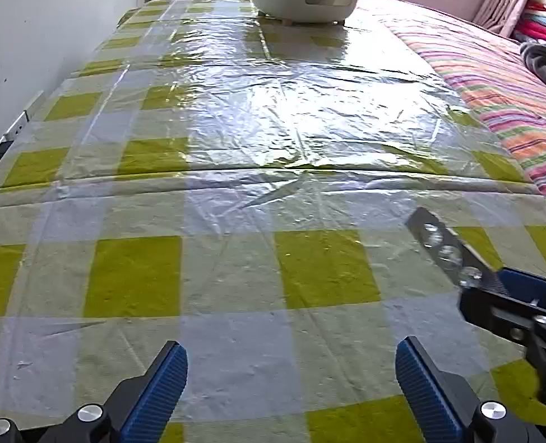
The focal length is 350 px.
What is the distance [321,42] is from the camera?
51.2 centimetres

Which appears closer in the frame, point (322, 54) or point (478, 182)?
point (478, 182)

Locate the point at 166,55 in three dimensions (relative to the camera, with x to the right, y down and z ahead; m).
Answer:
(-0.149, -0.234, 0.424)

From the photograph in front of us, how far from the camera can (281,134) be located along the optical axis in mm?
297

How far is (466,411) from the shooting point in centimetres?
6.8

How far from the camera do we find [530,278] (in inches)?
5.84

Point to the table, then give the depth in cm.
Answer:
[235, 141], 28.3 cm

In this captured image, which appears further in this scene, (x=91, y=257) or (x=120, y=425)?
(x=91, y=257)

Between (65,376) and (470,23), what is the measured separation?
160.2 cm

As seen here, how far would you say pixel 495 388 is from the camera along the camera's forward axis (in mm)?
150

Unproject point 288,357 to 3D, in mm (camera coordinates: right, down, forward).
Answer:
(8, 67, 160)

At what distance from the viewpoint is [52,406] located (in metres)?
0.126

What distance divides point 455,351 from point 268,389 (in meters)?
0.109

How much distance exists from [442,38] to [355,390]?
89.0 cm

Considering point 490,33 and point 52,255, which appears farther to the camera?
point 490,33

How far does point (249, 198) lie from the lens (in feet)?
0.774

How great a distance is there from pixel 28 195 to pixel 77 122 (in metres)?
0.106

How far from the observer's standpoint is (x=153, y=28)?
524mm
